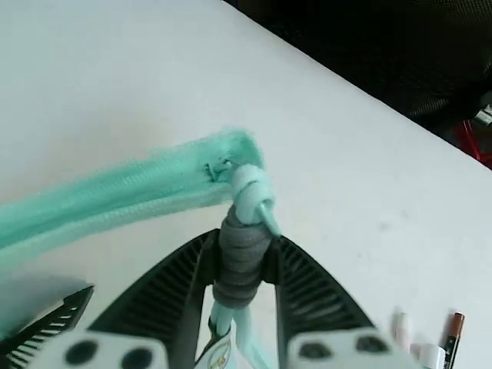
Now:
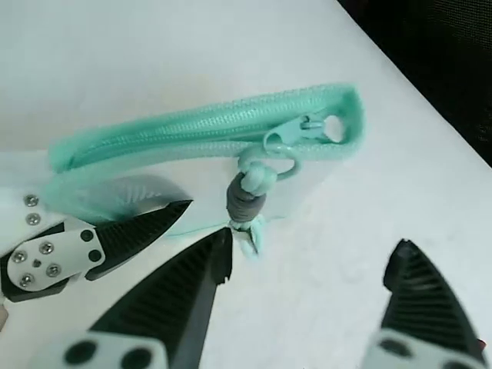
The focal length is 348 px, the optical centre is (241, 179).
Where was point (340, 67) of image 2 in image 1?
[252, 70]
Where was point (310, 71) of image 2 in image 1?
[223, 84]
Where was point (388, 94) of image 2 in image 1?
[308, 83]
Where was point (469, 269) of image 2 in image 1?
[434, 236]
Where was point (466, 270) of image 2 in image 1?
[431, 238]
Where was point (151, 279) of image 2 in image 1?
on the gripper
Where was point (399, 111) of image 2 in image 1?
[323, 97]
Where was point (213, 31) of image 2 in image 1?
[110, 74]
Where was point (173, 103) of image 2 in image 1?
[86, 163]
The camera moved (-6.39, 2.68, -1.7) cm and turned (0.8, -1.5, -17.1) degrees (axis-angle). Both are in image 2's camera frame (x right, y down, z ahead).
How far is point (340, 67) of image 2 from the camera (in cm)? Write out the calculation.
Same point in image 1: (252, 70)
Lens distortion: small
Without the rotation = (252, 70) rotated by (-0.8, 1.5, 17.1) degrees = (292, 84)
Disparity in x = 292 - 340 = -48 px
Pixels from centre = 292 - 241 = 51 px
Depth = (focal length * move right - pixels from centre * move ahead) / disparity = (348 * (-6.39) - 51 * (-1.7)) / (-48) = (-2223.72 - (-86.7)) / (-48) = -2137.02 / (-48) = 44.5 cm
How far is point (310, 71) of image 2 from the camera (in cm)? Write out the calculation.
Same point in image 1: (223, 84)
Lens distortion: small
Without the rotation = (223, 84) rotated by (-0.8, 1.5, 17.1) degrees = (260, 89)
Disparity in x = 260 - 310 = -50 px
Pixels from centre = 260 - 241 = 19 px
Depth = (focal length * move right - pixels from centre * move ahead) / disparity = (348 * (-6.39) - 19 * (-1.7)) / (-50) = (-2223.72 - (-32.3)) / (-50) = -2191.42 / (-50) = 43.8 cm
